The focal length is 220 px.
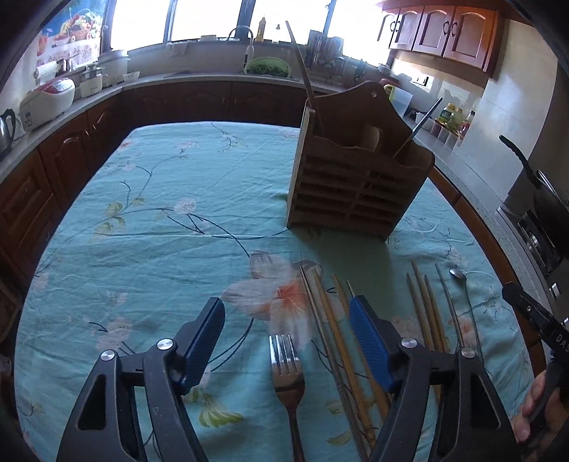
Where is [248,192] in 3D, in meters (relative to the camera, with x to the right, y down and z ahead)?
(-0.058, -0.073, 0.311)

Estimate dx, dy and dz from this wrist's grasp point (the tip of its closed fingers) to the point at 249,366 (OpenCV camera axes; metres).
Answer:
(-0.033, 0.069, 0.031)

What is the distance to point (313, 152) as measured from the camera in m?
0.210

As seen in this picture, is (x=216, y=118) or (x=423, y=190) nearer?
(x=423, y=190)

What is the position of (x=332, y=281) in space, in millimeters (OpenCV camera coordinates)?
(48, 43, 236)

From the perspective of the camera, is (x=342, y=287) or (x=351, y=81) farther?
(x=351, y=81)

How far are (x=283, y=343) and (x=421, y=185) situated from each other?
0.231m

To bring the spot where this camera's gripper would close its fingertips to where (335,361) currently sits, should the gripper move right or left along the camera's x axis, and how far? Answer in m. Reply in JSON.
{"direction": "right", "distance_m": 0.043}

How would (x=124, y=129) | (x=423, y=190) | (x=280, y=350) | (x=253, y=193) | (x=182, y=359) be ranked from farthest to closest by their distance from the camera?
(x=124, y=129) > (x=423, y=190) > (x=253, y=193) > (x=280, y=350) > (x=182, y=359)

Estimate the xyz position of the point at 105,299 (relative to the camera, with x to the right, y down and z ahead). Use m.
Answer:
(-0.189, 0.059, 0.162)

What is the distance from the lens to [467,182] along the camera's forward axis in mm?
518

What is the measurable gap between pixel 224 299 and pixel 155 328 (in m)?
0.074

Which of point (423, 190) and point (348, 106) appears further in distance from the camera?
point (423, 190)

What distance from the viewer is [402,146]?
23.9 cm

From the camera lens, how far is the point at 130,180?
0.284 meters

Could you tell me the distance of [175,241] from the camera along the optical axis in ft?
0.751

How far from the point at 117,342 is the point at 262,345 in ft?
0.456

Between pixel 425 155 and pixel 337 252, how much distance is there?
0.164 m

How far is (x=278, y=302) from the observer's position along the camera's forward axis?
0.682 feet

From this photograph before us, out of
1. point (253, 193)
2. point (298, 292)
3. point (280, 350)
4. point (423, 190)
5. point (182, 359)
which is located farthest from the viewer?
point (423, 190)

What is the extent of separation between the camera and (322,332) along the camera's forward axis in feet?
0.640

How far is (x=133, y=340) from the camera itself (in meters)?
0.147

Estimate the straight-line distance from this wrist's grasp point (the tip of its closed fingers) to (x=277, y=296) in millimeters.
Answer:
85

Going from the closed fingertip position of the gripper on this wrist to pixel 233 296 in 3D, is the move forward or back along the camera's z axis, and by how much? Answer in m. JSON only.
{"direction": "forward", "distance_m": 0.071}

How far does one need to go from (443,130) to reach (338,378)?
126.0 centimetres

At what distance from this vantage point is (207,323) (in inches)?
3.51

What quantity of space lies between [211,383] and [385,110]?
34.2 centimetres
